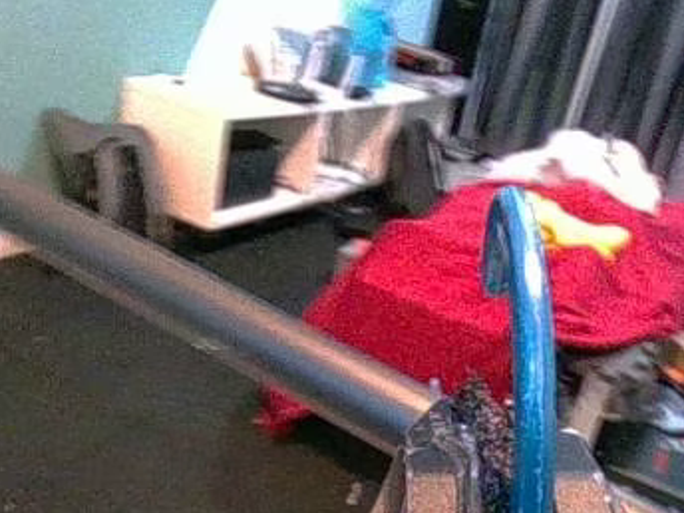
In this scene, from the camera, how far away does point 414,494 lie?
0.268 feet

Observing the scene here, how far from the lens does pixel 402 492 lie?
83 mm

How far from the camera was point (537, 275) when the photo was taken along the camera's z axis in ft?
0.297

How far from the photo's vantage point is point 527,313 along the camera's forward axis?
8.8cm

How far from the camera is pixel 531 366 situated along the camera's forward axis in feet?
0.268

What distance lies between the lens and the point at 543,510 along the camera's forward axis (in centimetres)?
7.8

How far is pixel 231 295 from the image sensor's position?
0.312 metres

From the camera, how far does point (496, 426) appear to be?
96mm
